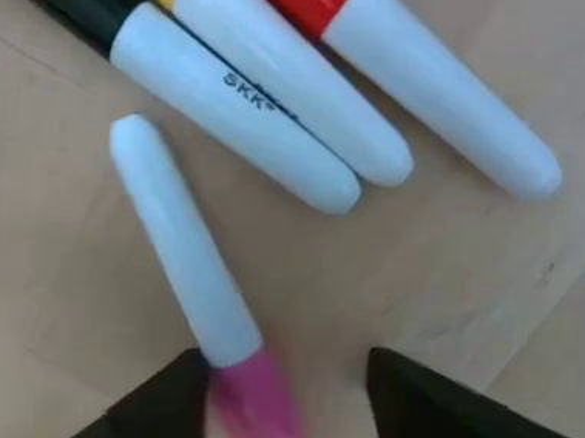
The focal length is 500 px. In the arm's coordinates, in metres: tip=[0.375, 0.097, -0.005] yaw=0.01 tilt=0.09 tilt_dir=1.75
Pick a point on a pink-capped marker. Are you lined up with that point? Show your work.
Pink-capped marker: at (252, 395)
Spot straight below the gripper: (283, 367)
Error right in the image ~ -0.007 m
Error up in the image ~ -0.003 m
Image right, in the arm's axes = (cos(yaw), sin(yaw)) = (cos(0.01), sin(0.01)) = (1.000, 0.010)
Image up, in the arm's axes = (-sin(yaw), cos(yaw)) = (-0.010, 1.000)
Move = error right * image right + error up * image up = -0.007 * (1.000, 0.010) + (-0.003) * (-0.010, 1.000) = (-0.007, -0.003) m
Goal = tip + move = (0.375, 0.097) + (-0.007, -0.003) = (0.368, 0.094) m
Distance to move = sqrt((-0.007)**2 + (-0.003)**2) = 0.008 m
Lined up (within 0.02 m)? 0.008 < 0.02, so yes
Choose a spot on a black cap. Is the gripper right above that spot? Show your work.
Black cap: at (84, 19)
Spot straight below the gripper: (283, 367)
Error right in the image ~ -0.035 m
Error up in the image ~ 0.068 m
Image right, in the arm's axes = (cos(yaw), sin(yaw)) = (cos(0.01), sin(0.01)) = (1.000, 0.010)
Image up, in the arm's axes = (-sin(yaw), cos(yaw)) = (-0.010, 1.000)
Move = error right * image right + error up * image up = -0.035 * (1.000, 0.010) + 0.068 * (-0.010, 1.000) = (-0.036, 0.068) m
Goal = tip + move = (0.375, 0.097) + (-0.036, 0.068) = (0.339, 0.165) m
Distance to move = sqrt((-0.036)**2 + 0.068**2) = 0.077 m
Lined up (within 0.02 m)? 0.077 >= 0.02, so no
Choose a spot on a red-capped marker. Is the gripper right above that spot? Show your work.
Red-capped marker: at (368, 26)
Spot straight below the gripper: (283, 367)
Error right in the image ~ 0.013 m
Error up in the image ~ 0.066 m
Image right, in the arm's axes = (cos(yaw), sin(yaw)) = (cos(0.01), sin(0.01)) = (1.000, 0.010)
Image up, in the arm's axes = (-sin(yaw), cos(yaw)) = (-0.010, 1.000)
Move = error right * image right + error up * image up = 0.013 * (1.000, 0.010) + 0.066 * (-0.010, 1.000) = (0.012, 0.066) m
Goal = tip + move = (0.375, 0.097) + (0.012, 0.066) = (0.387, 0.163) m
Distance to move = sqrt(0.012**2 + 0.066**2) = 0.067 m
Lined up (within 0.02 m)? 0.067 >= 0.02, so no
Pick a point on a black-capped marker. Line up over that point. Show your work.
Black-capped marker: at (121, 25)
Spot straight below the gripper: (283, 367)
Error right in the image ~ -0.028 m
Error up in the image ~ 0.066 m
Image right, in the arm's axes = (cos(yaw), sin(yaw)) = (cos(0.01), sin(0.01)) = (1.000, 0.010)
Image up, in the arm's axes = (-sin(yaw), cos(yaw)) = (-0.010, 1.000)
Move = error right * image right + error up * image up = -0.028 * (1.000, 0.010) + 0.066 * (-0.010, 1.000) = (-0.029, 0.066) m
Goal = tip + move = (0.375, 0.097) + (-0.029, 0.066) = (0.346, 0.163) m
Distance to move = sqrt((-0.029)**2 + 0.066**2) = 0.072 m
Already lined up (within 0.02 m)? 0.072 >= 0.02, so no
